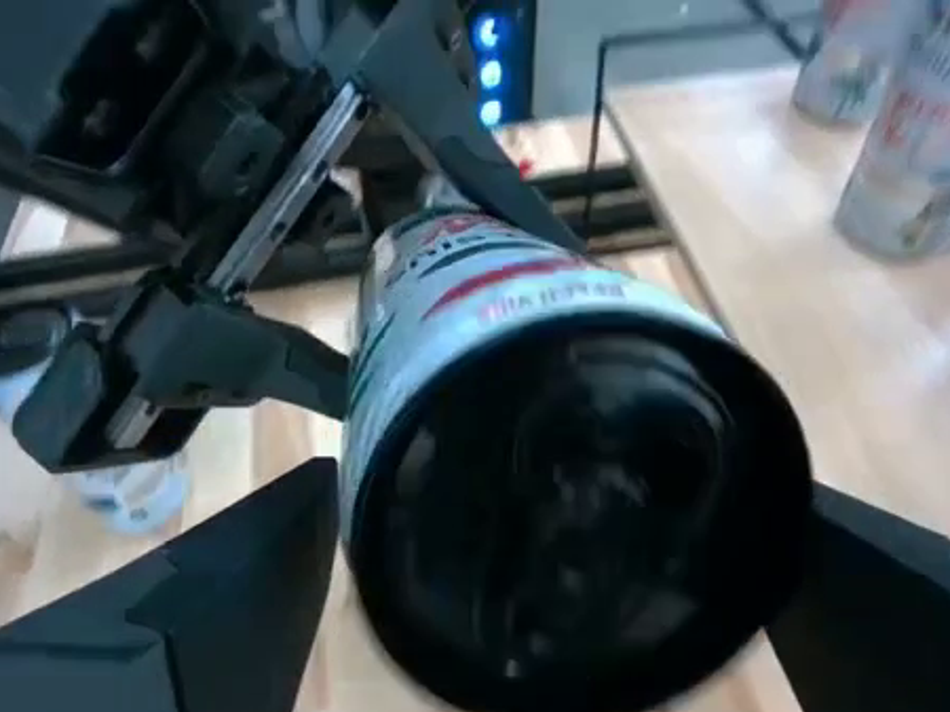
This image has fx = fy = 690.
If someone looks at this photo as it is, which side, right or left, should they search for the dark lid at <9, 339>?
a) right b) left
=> b
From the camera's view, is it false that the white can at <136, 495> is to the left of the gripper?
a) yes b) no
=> b
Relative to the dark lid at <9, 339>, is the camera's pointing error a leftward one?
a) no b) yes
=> a
